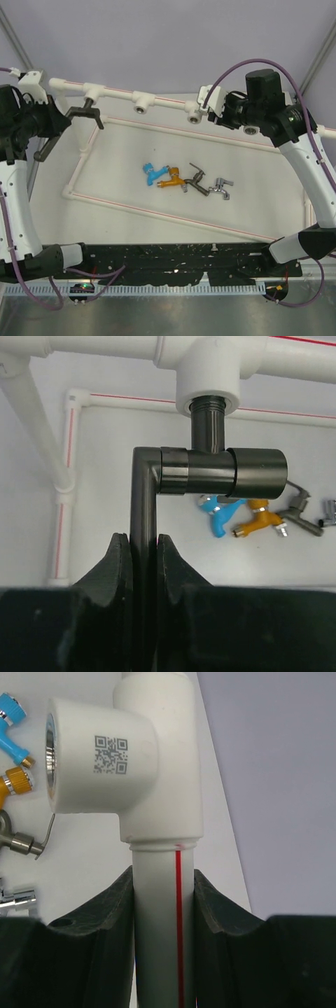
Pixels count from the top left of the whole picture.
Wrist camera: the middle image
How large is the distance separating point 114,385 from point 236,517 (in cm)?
37.6

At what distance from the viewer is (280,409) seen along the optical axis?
64.7 centimetres

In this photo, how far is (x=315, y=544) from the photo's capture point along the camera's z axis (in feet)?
1.948

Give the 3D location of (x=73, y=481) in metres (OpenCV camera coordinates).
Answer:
(-0.169, -0.041, 0.480)

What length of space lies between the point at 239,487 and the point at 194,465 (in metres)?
0.027

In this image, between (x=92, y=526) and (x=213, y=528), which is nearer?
(x=92, y=526)

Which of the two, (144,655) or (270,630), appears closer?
(270,630)

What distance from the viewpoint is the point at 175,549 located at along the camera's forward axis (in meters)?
0.117

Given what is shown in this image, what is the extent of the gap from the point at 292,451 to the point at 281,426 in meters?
0.062

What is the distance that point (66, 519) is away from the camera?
48.4 cm

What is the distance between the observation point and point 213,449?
0.152m

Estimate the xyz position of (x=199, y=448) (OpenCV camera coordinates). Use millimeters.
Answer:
(17, -31, 154)

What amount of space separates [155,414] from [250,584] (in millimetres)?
395

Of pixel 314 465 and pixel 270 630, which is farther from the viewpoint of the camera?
pixel 314 465

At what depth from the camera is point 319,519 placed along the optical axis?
0.609m

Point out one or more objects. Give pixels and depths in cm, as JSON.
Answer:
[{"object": "faucet", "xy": [222, 472], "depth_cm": 14.8}]

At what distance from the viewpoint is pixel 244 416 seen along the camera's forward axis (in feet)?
2.037

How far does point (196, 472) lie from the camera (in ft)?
0.477
